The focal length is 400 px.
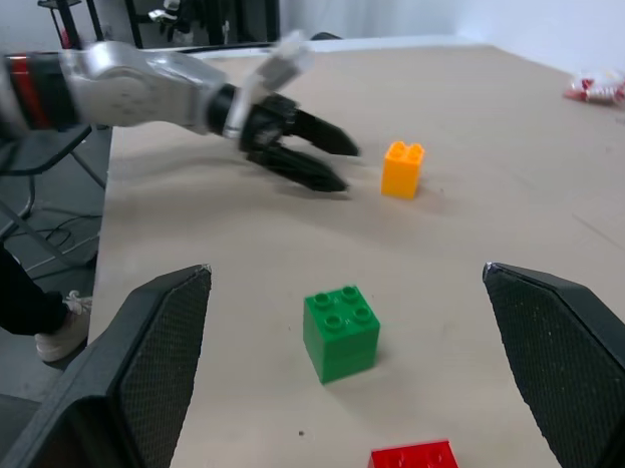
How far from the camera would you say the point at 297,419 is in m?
0.189

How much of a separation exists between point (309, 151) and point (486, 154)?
19.1cm

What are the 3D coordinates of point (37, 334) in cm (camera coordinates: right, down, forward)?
(-70.8, 25.9, 100.6)

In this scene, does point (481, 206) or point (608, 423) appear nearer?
point (608, 423)

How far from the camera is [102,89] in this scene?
0.310m

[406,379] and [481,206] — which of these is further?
[481,206]

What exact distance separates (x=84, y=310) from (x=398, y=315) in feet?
3.528

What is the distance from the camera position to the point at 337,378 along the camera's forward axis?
8.13 inches

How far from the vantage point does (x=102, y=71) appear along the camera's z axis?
302mm

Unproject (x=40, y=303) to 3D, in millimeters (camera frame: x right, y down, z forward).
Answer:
(-660, 168, 948)

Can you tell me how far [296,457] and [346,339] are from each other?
0.057 metres

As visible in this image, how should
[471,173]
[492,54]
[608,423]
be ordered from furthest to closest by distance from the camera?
[492,54] > [471,173] > [608,423]

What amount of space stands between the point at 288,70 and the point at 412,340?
0.225 metres

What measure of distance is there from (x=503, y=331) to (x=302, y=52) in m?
0.281

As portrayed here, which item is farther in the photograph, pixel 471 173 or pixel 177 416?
pixel 471 173

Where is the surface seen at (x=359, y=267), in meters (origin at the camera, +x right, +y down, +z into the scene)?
(0.033, 0.023, 0.275)

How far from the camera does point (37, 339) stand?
1013mm

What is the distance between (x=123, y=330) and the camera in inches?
2.56

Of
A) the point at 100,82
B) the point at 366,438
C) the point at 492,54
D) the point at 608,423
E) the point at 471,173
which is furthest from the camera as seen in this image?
the point at 492,54

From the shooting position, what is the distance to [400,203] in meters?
0.343

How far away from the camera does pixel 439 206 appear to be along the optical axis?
1.121 ft

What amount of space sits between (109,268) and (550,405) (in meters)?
0.270

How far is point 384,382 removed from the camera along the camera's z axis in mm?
207
